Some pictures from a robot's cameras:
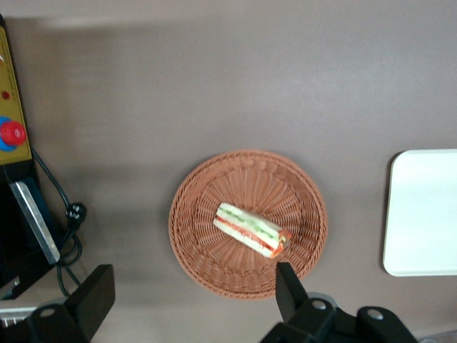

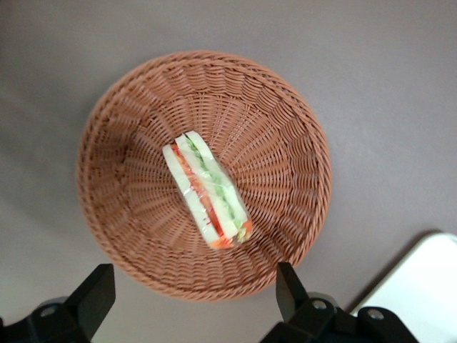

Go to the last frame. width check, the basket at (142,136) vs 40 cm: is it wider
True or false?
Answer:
false
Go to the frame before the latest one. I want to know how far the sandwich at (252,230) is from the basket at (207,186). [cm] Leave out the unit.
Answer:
13.0
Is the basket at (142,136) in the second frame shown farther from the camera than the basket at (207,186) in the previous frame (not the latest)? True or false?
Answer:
false
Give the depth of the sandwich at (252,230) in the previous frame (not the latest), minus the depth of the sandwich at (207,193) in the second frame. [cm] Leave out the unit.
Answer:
19.9
